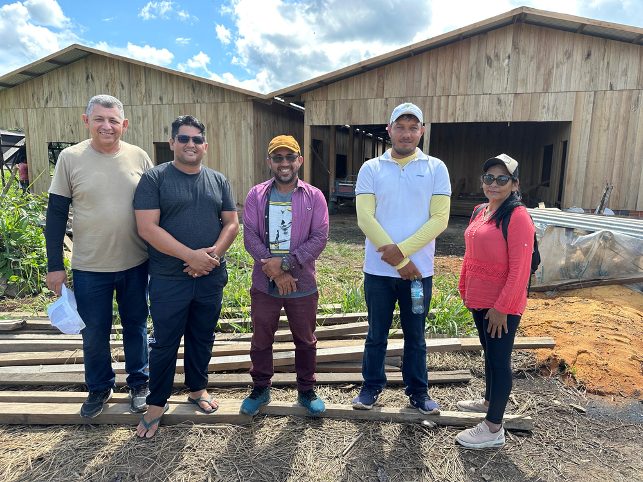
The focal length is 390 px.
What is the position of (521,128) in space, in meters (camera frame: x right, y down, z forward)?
(7.90, -4.42, 15.48)

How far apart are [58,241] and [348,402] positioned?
2.44 m

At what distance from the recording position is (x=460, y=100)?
10328 mm

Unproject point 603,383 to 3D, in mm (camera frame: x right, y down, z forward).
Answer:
(2522, 1280, 3514)

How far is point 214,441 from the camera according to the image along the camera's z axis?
2703 millimetres

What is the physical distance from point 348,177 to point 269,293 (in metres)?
11.3

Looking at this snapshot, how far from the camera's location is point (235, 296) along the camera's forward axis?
4445 mm

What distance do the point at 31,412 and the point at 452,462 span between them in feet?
9.66

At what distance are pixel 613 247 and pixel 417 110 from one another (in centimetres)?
474

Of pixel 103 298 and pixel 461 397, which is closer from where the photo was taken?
pixel 103 298

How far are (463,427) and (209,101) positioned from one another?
1166 centimetres

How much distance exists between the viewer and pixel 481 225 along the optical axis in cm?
262

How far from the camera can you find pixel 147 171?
257 cm

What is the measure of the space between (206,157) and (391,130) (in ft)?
35.5

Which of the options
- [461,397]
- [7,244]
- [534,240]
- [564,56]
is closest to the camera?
[534,240]

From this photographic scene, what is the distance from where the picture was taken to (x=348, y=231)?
10617mm

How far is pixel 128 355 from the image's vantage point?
2.93 m

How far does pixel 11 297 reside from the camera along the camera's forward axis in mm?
5262

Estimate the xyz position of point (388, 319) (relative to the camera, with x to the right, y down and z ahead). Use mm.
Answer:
(479, 563, 2830)

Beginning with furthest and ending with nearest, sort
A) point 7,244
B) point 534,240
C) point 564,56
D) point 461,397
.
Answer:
point 564,56 > point 7,244 > point 461,397 > point 534,240

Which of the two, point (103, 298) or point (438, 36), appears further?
point (438, 36)

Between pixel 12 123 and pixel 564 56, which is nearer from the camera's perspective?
pixel 564 56

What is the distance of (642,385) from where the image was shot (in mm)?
3521
